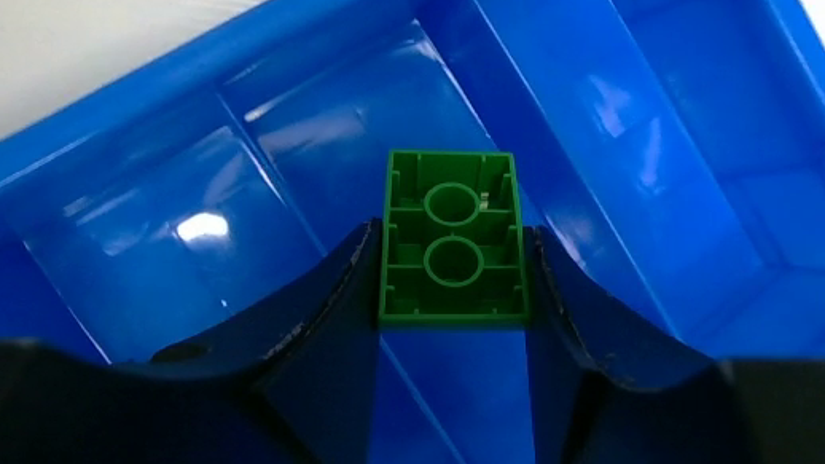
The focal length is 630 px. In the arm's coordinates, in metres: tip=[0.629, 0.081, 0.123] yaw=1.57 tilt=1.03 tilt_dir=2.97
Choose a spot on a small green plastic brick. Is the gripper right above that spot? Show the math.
Small green plastic brick: at (449, 230)
Spot straight below the gripper: (457, 235)
Offset right in the picture ≈ -0.004 m
Offset up in the picture ≈ 0.002 m
Picture right, in the arm's axes = (cos(yaw), sin(yaw)) = (cos(1.57), sin(1.57)) = (0.001, 1.000)
Picture up, in the arm's axes = (-sin(yaw), cos(yaw)) = (-1.000, 0.001)
Move = offset right × picture right + offset up × picture up = -0.004 × (0.001, 1.000) + 0.002 × (-1.000, 0.001) = (-0.002, -0.004) m
Goal = tip + move = (0.629, 0.081) + (-0.002, -0.004) = (0.627, 0.077) m
Length of the move = √((-0.002)² + (-0.004)²) = 0.004 m
Lined up (within 0.02 m)? 0.004 < 0.02, so yes
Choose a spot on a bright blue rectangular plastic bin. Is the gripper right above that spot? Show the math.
Bright blue rectangular plastic bin: at (660, 47)
Spot straight below the gripper: (457, 235)
Offset right in the picture ≈ 0.107 m
Offset up in the picture ≈ 0.082 m
Picture right, in the arm's axes = (cos(yaw), sin(yaw)) = (cos(1.57), sin(1.57)) = (0.001, 1.000)
Picture up, in the arm's axes = (-sin(yaw), cos(yaw)) = (-1.000, 0.001)
Move = offset right × picture right + offset up × picture up = 0.107 × (0.001, 1.000) + 0.082 × (-1.000, 0.001) = (-0.082, 0.107) m
Goal = tip + move = (0.629, 0.081) + (-0.082, 0.107) = (0.547, 0.188) m
Length of the move = √((-0.082)² + 0.107²) = 0.135 m
Lined up (within 0.02 m)? 0.135 ≥ 0.02, so no
